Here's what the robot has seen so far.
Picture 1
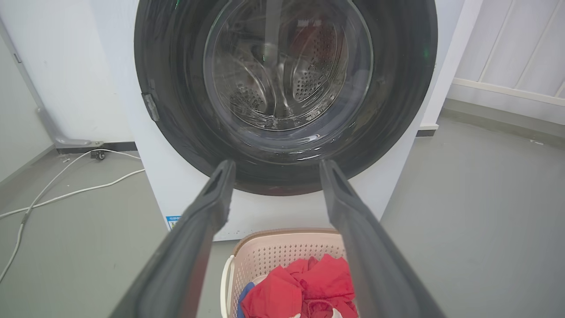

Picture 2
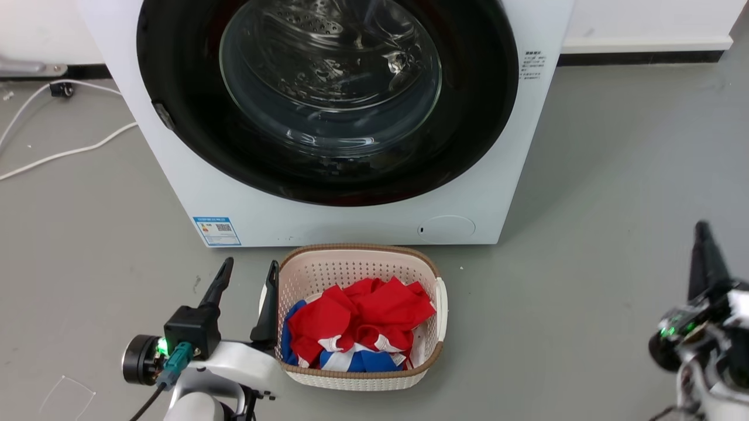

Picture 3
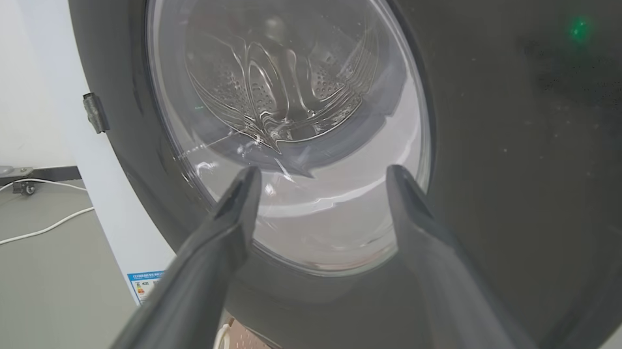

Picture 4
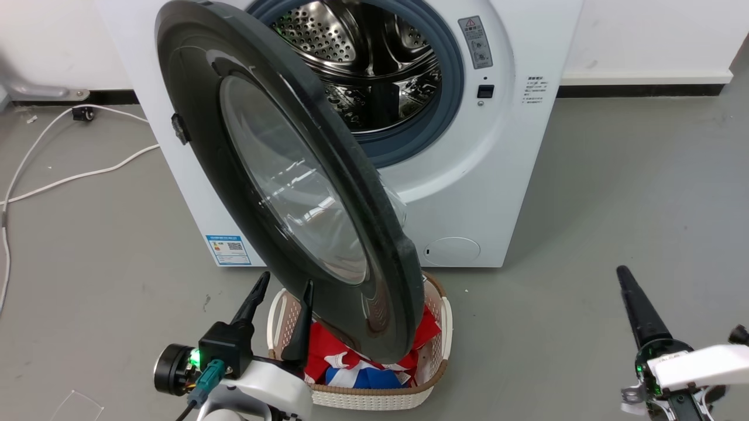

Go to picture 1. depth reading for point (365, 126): 43.0cm
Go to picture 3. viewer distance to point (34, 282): 74.6cm
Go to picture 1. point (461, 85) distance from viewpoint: 155.7cm
